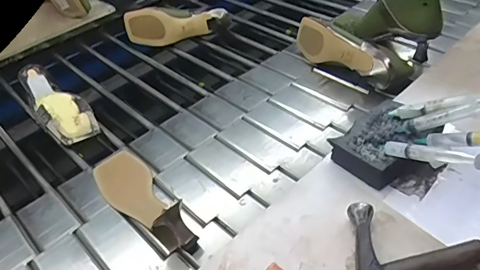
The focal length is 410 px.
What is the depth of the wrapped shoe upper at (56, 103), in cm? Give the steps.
Endpoints: (19, 70), (89, 137)
True size ≈ 17.4 cm
Size in the image = sqrt((89 - 19)^2 + (137 - 70)^2) = 97 px
Distance from the camera = focal length * true size / size in the image = 410 * 17.4 / 97 = 73.5 cm
